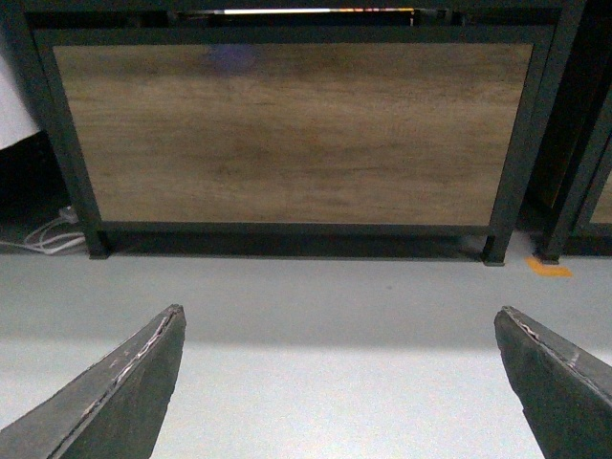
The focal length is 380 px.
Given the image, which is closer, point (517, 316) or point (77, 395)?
point (77, 395)

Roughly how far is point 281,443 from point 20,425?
0.611 metres

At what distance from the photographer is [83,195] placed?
93.8 cm

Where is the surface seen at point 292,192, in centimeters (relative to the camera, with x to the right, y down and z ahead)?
(-3.3, -9.9, 91.0)

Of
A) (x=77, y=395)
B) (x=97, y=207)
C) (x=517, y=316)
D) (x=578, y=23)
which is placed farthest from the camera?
(x=97, y=207)

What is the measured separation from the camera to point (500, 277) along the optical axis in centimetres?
96.2

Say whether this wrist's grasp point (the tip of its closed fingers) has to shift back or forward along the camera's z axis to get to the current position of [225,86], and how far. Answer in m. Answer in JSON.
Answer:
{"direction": "forward", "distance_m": 0.685}

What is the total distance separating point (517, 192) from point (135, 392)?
98.6 cm

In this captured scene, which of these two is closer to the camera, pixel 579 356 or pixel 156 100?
pixel 579 356

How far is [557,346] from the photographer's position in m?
0.080

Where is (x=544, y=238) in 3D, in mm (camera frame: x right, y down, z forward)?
(658, 12, 1043)

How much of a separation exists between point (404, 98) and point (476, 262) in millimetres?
493

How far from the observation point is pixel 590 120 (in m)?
0.864

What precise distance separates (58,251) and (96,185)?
0.299m

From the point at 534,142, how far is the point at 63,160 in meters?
1.077

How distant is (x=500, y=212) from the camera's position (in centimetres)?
92.0

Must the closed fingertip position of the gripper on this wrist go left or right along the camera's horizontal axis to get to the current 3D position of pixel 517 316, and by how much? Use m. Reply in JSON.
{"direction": "right", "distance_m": 0.044}

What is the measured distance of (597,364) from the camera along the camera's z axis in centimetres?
7.5

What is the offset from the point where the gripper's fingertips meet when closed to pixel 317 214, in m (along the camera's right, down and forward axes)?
(0.021, -0.070, 0.840)

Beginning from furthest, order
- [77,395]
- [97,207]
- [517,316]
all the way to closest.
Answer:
1. [97,207]
2. [517,316]
3. [77,395]

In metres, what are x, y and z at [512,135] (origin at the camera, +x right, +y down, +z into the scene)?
(0.448, -0.215, 0.823)

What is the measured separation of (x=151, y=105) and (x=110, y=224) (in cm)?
35.2

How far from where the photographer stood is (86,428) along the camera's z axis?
6.2 centimetres

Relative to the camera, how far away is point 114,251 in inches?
42.14

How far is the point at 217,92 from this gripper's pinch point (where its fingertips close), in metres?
0.785

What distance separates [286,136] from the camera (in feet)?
2.746

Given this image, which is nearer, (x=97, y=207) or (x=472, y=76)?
(x=472, y=76)
